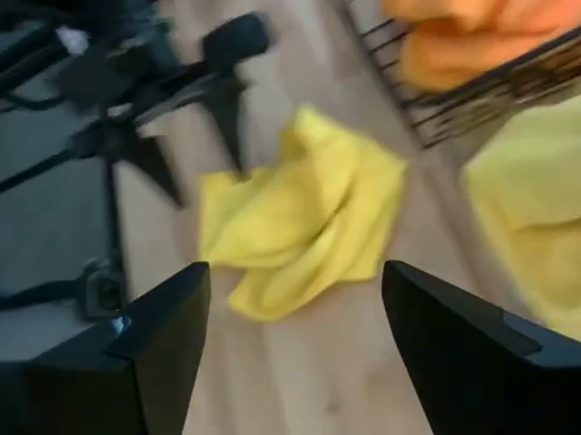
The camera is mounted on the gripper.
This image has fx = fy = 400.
If the jaws kept going straight ahead, would they pass within 5 centimetres of the cloth at pixel (297, 224)?
No.
In which lateral direction, left or right, does the towel at pixel (559, 177) sit relative to the gripper? Tell me briefly.
Confirmed: right.
From the tips of the fingers, how far forward along the approach axis is the cloth at pixel (297, 224) (cm)? Answer in a sentence.
That'd be 22.6 centimetres.
How much approach distance remains between the fingertips and the towel at pixel (559, 177) (cm)? Tell me briefly.
10.3 centimetres along the approach axis.
